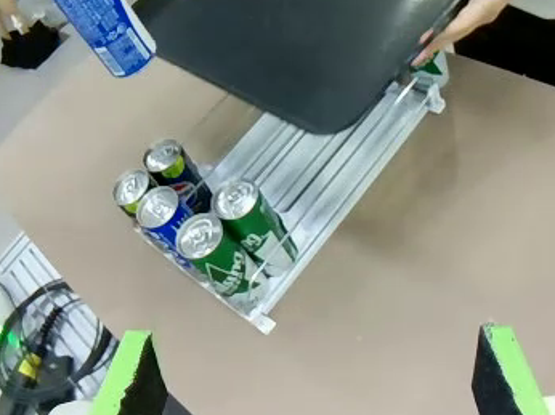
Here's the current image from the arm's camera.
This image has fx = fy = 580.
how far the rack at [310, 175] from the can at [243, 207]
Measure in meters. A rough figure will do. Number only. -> 0.19
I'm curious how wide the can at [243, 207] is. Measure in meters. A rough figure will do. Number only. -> 0.05
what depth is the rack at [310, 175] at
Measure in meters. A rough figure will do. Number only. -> 0.75
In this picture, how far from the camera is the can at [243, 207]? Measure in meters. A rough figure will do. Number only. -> 0.57
